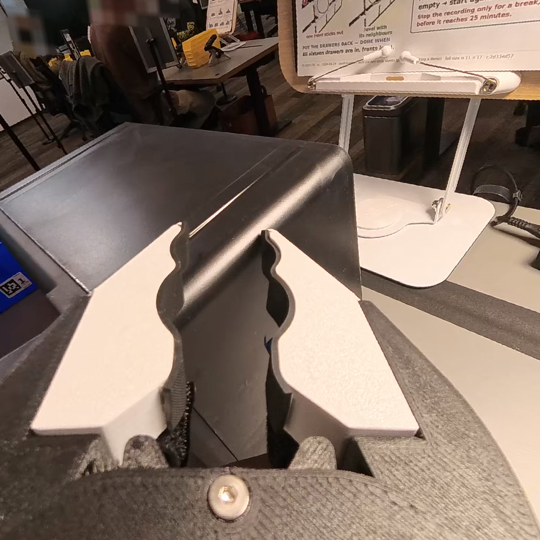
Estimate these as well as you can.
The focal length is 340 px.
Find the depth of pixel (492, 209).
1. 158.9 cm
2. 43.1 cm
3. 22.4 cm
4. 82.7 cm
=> 2. 43.1 cm
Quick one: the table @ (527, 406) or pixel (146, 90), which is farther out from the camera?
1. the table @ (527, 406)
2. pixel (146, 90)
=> 2. pixel (146, 90)
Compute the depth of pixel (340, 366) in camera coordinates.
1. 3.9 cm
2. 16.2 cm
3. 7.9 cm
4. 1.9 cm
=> 3. 7.9 cm
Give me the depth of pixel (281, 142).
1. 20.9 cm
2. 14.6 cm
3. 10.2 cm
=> 1. 20.9 cm
